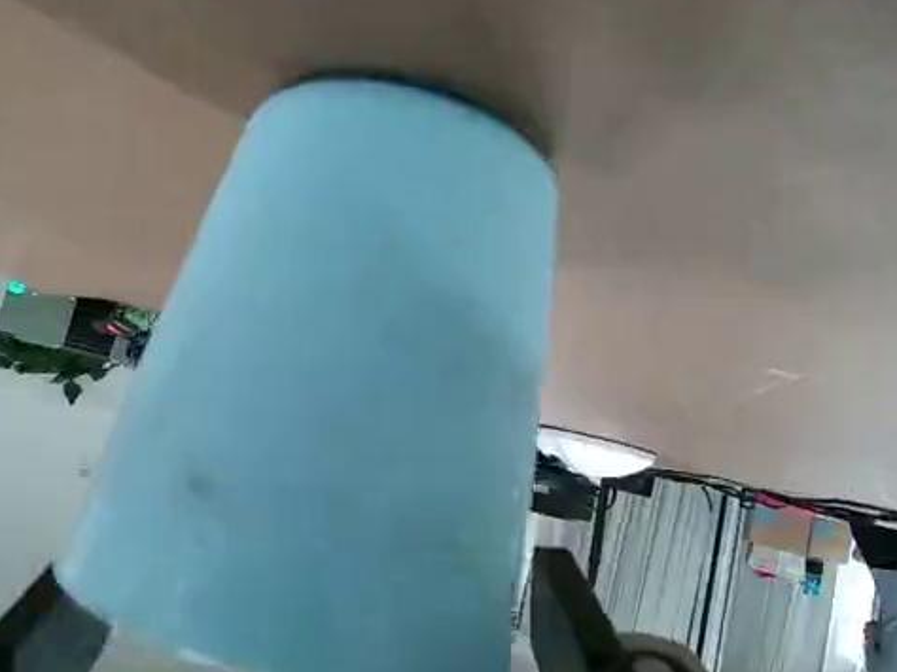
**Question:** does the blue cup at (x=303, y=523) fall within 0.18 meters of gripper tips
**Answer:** Yes

